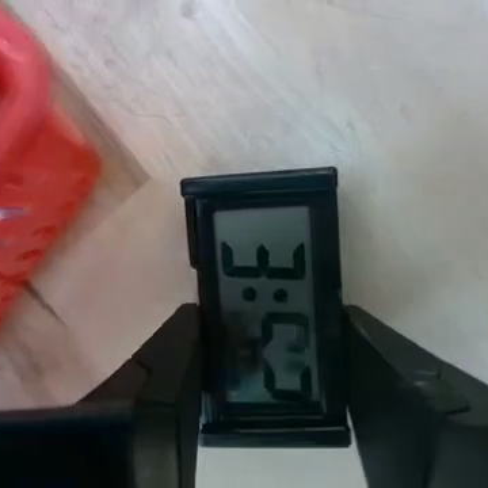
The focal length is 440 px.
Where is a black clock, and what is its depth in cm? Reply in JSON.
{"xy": [262, 221], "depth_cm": 9.2}
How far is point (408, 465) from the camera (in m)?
0.070
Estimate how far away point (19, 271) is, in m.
0.101
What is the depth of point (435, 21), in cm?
9.5
